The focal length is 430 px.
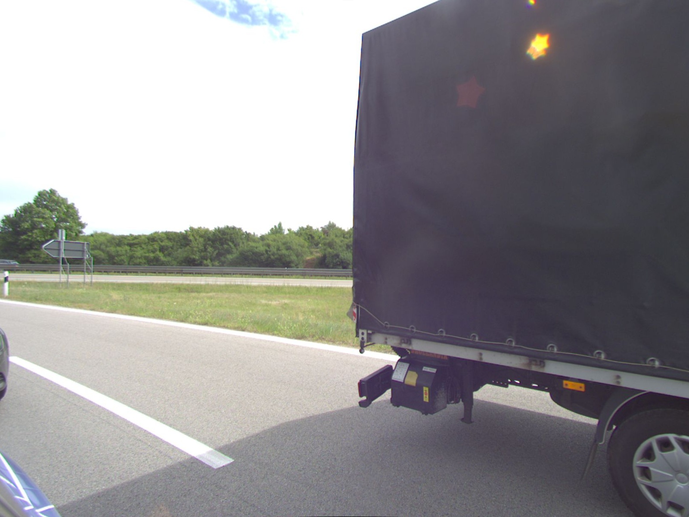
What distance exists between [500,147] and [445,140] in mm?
431

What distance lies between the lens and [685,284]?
6.61 feet

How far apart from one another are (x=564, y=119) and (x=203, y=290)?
1066 inches

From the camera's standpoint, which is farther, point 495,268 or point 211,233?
point 211,233

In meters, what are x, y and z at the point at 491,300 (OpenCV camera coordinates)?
(0.92, 0.25, 2.65)

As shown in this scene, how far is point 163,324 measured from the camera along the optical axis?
411 inches

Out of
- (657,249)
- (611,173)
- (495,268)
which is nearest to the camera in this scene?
(657,249)

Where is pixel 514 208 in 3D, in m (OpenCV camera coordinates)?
(1.02, -0.29, 2.57)

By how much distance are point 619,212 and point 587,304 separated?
19.5 inches

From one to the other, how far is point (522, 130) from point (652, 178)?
0.73 meters

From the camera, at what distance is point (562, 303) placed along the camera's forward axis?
7.72ft

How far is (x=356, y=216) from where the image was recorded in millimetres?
3385

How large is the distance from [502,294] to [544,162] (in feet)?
2.59

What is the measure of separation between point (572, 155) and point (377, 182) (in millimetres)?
1382

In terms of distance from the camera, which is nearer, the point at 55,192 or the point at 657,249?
the point at 657,249

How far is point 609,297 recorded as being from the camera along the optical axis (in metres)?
2.19

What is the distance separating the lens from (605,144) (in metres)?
2.25

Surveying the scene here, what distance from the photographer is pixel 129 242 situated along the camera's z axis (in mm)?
66000

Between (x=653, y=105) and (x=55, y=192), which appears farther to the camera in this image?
(x=55, y=192)

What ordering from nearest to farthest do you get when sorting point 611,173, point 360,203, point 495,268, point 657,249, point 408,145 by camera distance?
point 657,249, point 611,173, point 495,268, point 408,145, point 360,203

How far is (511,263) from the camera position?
253cm

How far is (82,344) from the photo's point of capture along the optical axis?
313 inches

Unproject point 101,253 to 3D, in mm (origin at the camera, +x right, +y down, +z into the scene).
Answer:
(-34429, -611, 61470)
